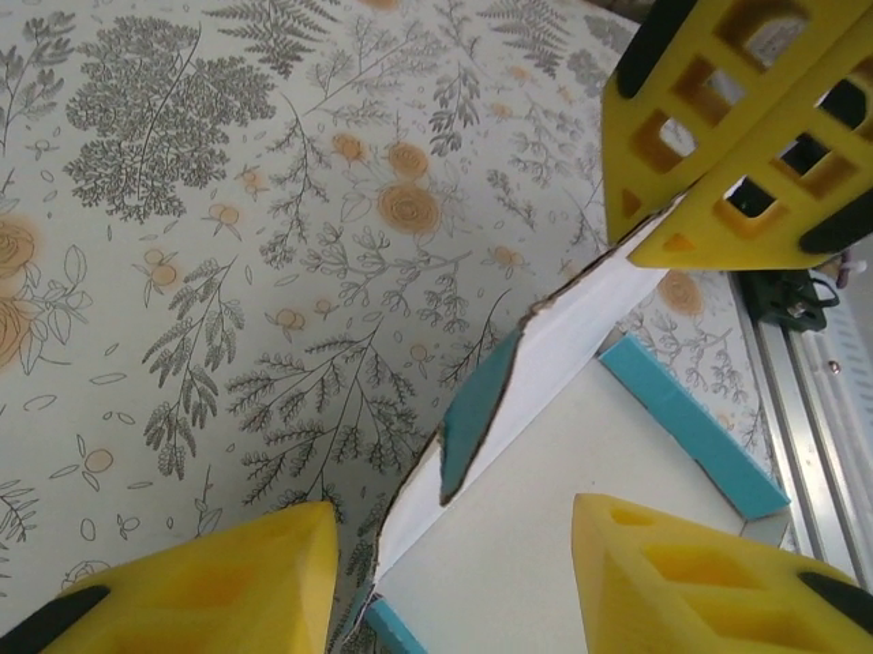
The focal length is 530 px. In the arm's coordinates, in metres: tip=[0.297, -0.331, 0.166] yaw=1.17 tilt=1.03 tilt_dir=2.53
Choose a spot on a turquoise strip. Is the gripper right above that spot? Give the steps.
Turquoise strip: at (756, 496)
Where the gripper would land: (333, 592)
Gap right in the picture: about 0.227 m
Gap up in the picture: about 0.049 m
Picture right, in the arm's axes = (cos(yaw), sin(yaw)) = (cos(1.17), sin(1.17)) = (0.390, 0.921)
Picture up, in the arm's axes = (-sin(yaw), cos(yaw)) = (-0.921, 0.390)
Move = gap right * picture right + gap up * picture up = 0.227 * (0.390, 0.921) + 0.049 * (-0.921, 0.390) = (0.043, 0.228) m
Goal = tip + move = (0.297, -0.331) + (0.043, 0.228) = (0.340, -0.103) m
Distance to move = sqrt(0.043^2 + 0.228^2) = 0.232 m
Lined up (within 0.02 m)? 0.232 >= 0.02, so no
